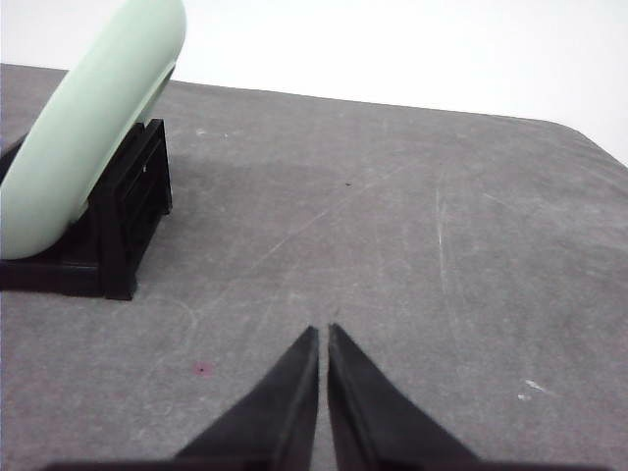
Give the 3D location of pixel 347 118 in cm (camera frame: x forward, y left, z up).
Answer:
(63.0, -3.6, 16.5)

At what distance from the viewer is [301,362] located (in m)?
0.10

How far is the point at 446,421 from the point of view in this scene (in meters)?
0.24

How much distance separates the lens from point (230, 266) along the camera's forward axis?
0.33 meters

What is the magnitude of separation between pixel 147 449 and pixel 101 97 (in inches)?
6.43

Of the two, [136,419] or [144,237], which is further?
[144,237]

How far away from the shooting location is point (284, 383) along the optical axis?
0.09m

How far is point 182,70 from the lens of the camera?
67.0cm

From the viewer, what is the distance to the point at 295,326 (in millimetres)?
283

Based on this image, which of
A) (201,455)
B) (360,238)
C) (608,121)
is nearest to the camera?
(201,455)

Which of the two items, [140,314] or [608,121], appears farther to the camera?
[608,121]

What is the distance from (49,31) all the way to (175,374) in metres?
0.62

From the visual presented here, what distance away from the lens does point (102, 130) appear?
0.692 ft

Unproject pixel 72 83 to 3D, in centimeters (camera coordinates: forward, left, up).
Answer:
(19.2, 10.8, 6.5)

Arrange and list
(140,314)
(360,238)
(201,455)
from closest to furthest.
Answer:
(201,455) → (140,314) → (360,238)

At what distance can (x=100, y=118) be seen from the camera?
206mm

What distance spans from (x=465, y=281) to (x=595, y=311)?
94mm

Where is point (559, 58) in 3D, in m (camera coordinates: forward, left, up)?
(0.662, -0.352, 0.261)

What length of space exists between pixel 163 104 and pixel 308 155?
0.733 feet

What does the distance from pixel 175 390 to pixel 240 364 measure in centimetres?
3.7

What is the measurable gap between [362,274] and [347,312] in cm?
4.4

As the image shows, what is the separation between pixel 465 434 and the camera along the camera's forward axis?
0.764 feet
